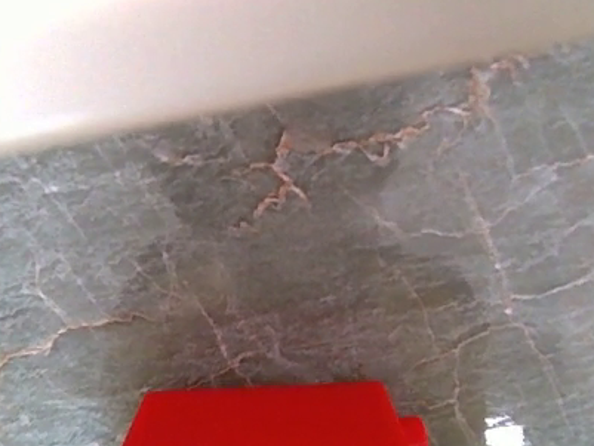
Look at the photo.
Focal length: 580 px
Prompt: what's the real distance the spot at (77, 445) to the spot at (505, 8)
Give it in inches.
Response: 3.8

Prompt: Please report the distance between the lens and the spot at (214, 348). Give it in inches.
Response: 3.7

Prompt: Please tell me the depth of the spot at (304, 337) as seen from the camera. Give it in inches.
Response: 3.7

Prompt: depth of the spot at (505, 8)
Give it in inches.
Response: 3.3

